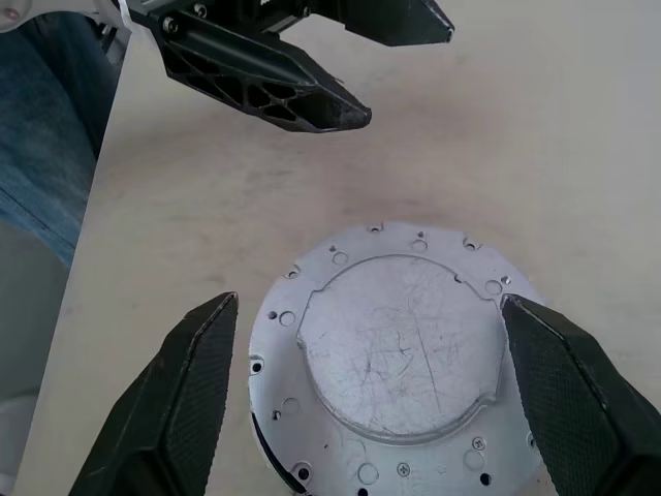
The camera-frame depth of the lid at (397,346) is 0.108 m.
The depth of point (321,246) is 0.135 m.
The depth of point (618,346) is 0.135 m.
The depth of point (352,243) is 0.133 m.
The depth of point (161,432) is 0.063 m.
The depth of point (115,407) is 0.067 m.
